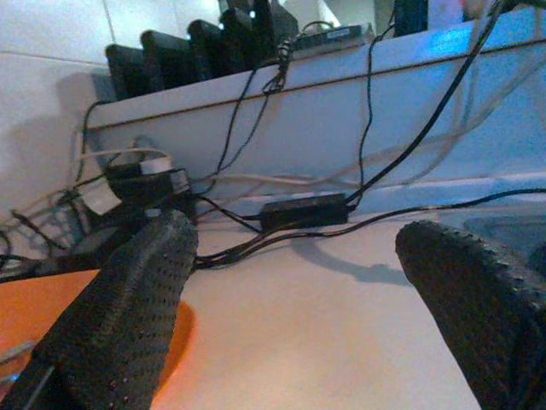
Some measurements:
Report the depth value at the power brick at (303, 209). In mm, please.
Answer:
That's 497 mm.
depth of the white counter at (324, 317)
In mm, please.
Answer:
Its depth is about 293 mm.
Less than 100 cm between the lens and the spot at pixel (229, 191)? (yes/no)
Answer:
Yes.
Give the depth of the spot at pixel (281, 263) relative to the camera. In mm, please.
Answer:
That's 407 mm.
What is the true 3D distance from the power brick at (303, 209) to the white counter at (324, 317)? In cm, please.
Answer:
The distance is about 22.2 cm.
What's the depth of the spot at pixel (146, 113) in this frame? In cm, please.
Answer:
The depth is 59.4 cm.
